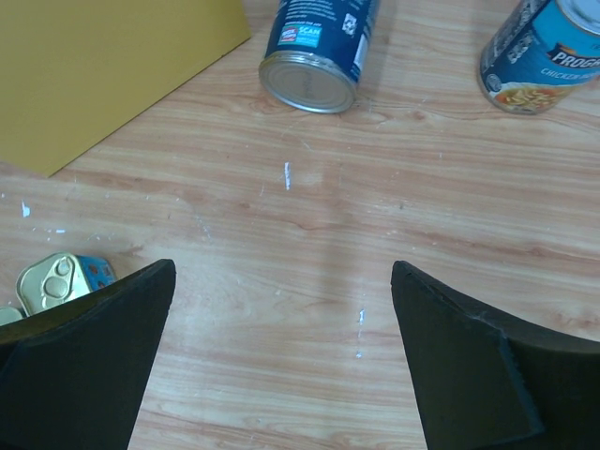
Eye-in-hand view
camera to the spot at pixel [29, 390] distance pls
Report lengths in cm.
7.1
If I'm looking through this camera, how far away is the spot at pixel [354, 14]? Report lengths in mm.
276
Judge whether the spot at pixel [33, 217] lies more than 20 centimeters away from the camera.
Yes.
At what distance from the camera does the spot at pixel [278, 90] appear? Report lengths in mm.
320
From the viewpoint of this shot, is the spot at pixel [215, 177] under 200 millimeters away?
No.
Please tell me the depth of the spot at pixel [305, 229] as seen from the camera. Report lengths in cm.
33.0
